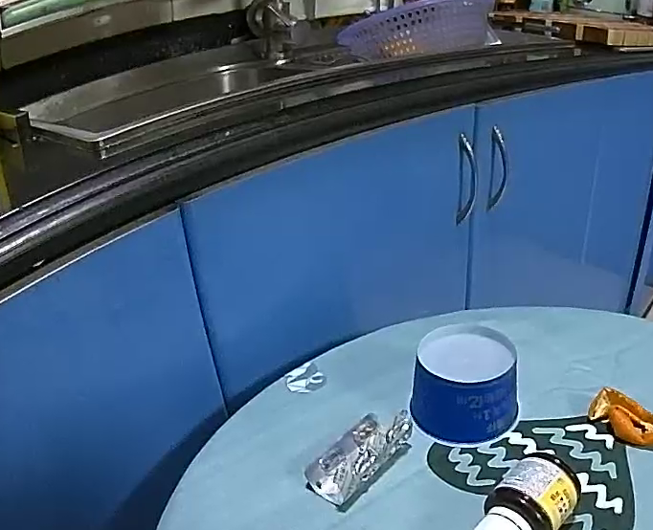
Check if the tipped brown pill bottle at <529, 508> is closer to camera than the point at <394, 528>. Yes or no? yes
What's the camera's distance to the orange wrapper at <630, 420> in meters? 0.375 m.
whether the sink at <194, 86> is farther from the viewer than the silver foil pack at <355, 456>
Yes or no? yes
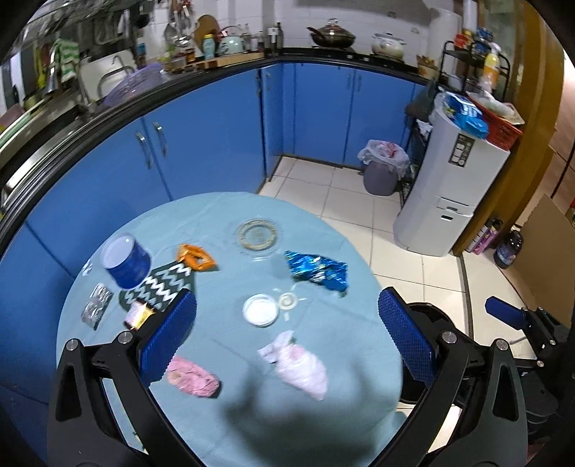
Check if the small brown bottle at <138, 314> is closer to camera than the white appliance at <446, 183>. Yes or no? yes
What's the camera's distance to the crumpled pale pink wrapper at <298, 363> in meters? 0.191 m.
